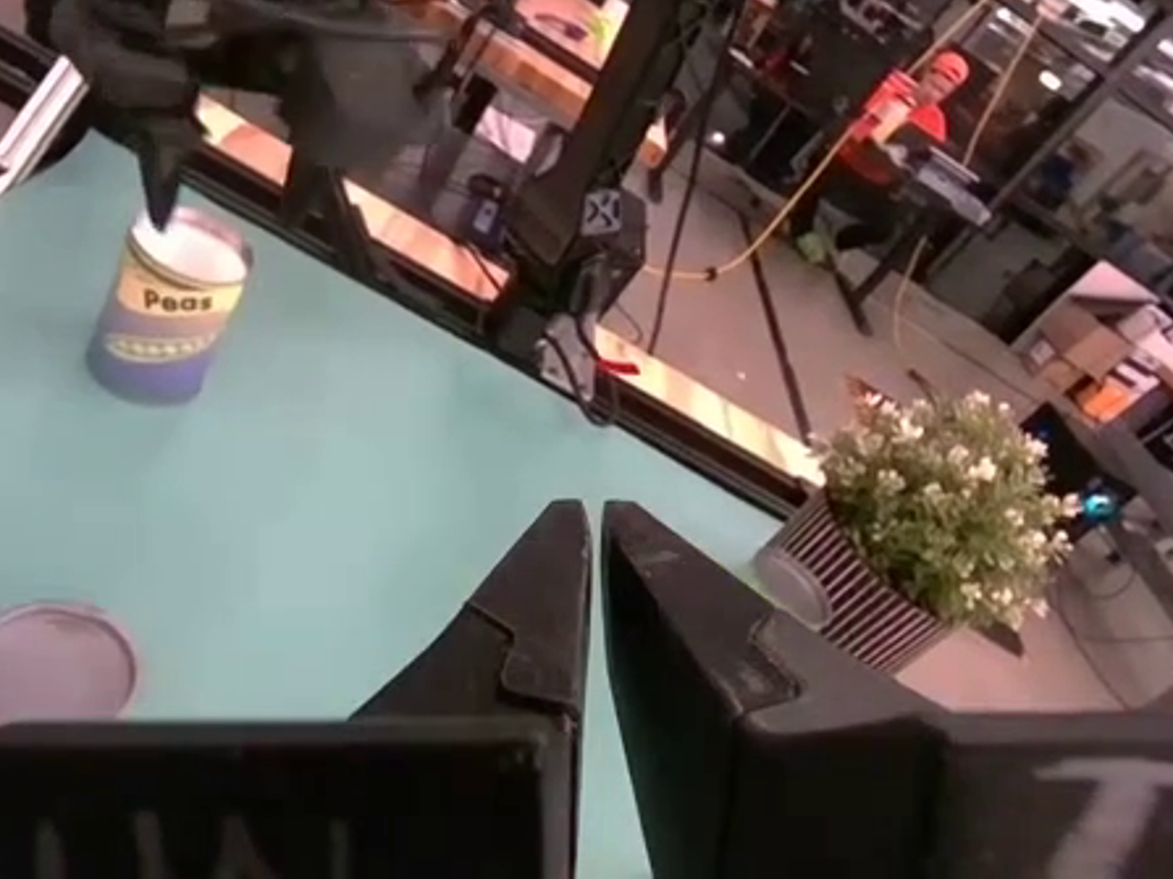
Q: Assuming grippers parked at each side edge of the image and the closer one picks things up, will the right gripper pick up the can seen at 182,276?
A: no
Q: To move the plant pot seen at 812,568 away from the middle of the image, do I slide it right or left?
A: right
